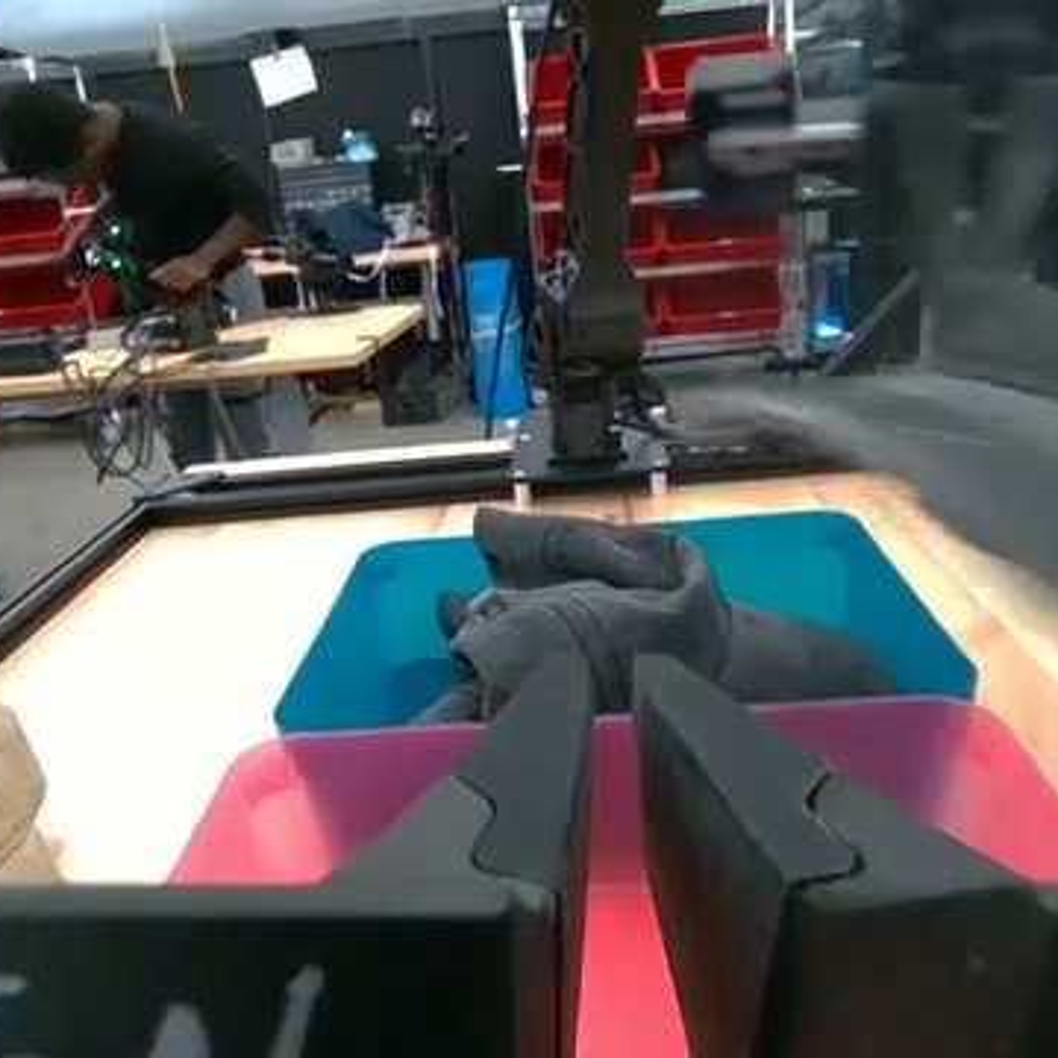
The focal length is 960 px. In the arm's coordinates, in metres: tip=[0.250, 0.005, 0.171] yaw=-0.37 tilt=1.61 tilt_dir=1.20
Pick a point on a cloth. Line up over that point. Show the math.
Cloth: pixel (551, 612)
Where the gripper would land: below the image
Offset right in the image ≈ -0.010 m
Offset up in the image ≈ 0.257 m
Image right, in the arm's axes = (cos(yaw), sin(yaw)) = (cos(-0.37), sin(-0.37)) = (0.932, -0.362)
Image up, in the arm's axes = (-sin(yaw), cos(yaw)) = (0.362, 0.932)
Move = offset right × image right + offset up × image up = -0.010 × (0.932, -0.362) + 0.257 × (0.362, 0.932) = (0.084, 0.243) m
New position = tip + move = (0.250, 0.005) + (0.084, 0.243) = (0.334, 0.248) m
Distance to move = √(0.084² + 0.243²) = 0.257 m
Lined up before the move (within 0.02 m)? 0.257 ≥ 0.02, so no
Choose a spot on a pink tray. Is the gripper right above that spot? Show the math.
Pink tray: pixel (315, 792)
Where the gripper would land: below the image
Offset right in the image ≈ -0.101 m
Offset up in the image ≈ 0.204 m
Image right, in the arm's axes = (cos(yaw), sin(yaw)) = (cos(-0.37), sin(-0.37)) = (0.932, -0.362)
Image up, in the arm's axes = (-sin(yaw), cos(yaw)) = (0.362, 0.932)
Move = offset right × image right + offset up × image up = -0.101 × (0.932, -0.362) + 0.204 × (0.362, 0.932) = (-0.020, 0.227) m
New position = tip + move = (0.250, 0.005) + (-0.020, 0.227) = (0.230, 0.232) m
Distance to move = √((-0.020)² + 0.227²) = 0.228 m
Lined up (within 0.02 m)? 0.228 ≥ 0.02, so no
